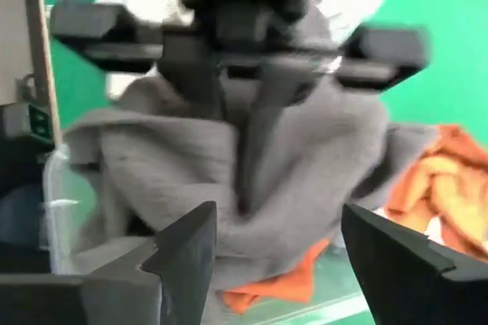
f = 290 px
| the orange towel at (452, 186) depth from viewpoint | 34 centimeters |
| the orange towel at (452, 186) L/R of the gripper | right |
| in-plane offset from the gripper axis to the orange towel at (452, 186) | right 22 centimeters, down 9 centimeters |
